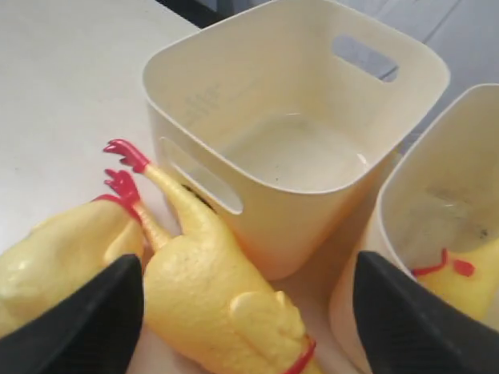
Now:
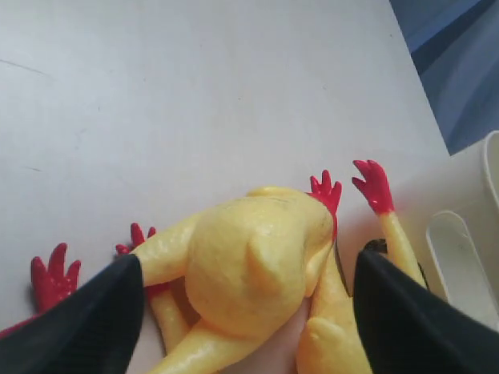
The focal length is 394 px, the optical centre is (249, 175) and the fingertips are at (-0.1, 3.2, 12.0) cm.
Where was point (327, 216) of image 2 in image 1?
[105, 208]
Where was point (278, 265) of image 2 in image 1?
[17, 288]
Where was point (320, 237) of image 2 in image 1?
[106, 226]
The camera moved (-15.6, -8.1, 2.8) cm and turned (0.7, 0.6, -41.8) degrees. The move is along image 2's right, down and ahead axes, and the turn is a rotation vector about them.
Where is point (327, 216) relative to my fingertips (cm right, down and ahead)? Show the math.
Match in image 1: (105, 208)
Lens distortion: small
Corrected for the turn = (105, 208) rotated by (-0.7, -0.6, 41.8) degrees = (114, 106)
Disparity in x = 114 - 327 = -213 px
Pixels from centre = 114 - 249 = -135 px
Depth = (focal length * move right - pixels from centre * move ahead) / disparity = (394 * (-15.6) - (-135) * 2.8) / (-213) = (-6146.4 - (-378)) / (-213) = -5768.4 / (-213) = 27.1 cm
Right of the camera = (x - centre x) * depth / focal length = (327 - 249) * 27.1 / 394 = 5.4 cm
Down from the camera = (y - centre y) * depth / focal length = (216 - 175) * 27.1 / 394 = 2.8 cm
From the fingertips = (right, down, depth) - fingertips = (5.4, 2.8, 27.1) - (-0.1, 3.2, 12.0) = (5.5, -0.4, 15.1) cm
Between the fingers? no
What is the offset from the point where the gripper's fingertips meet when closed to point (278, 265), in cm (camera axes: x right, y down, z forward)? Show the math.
Match in image 1: (17, 288)
Lens distortion: small
Corrected for the turn = (17, 288) rotated by (-0.7, -0.6, 41.8) degrees = (-7, 107)
Disparity in x = -7 - 278 = -285 px
Pixels from centre = -7 - 249 = -256 px
Depth = (focal length * move right - pixels from centre * move ahead) / disparity = (394 * (-15.6) - (-256) * 2.8) / (-285) = (-6146.4 - (-716.8)) / (-285) = -5429.6 / (-285) = 19.1 cm
Right of the camera = (x - centre x) * depth / focal length = (278 - 249) * 19.1 / 394 = 1.4 cm
Down from the camera = (y - centre y) * depth / focal length = (265 - 175) * 19.1 / 394 = 4.4 cm
From the fingertips = (right, down, depth) - fingertips = (1.4, 4.4, 19.1) - (-0.1, 3.2, 12.0) = (1.5, 1.2, 7.1) cm
Between the fingers? no
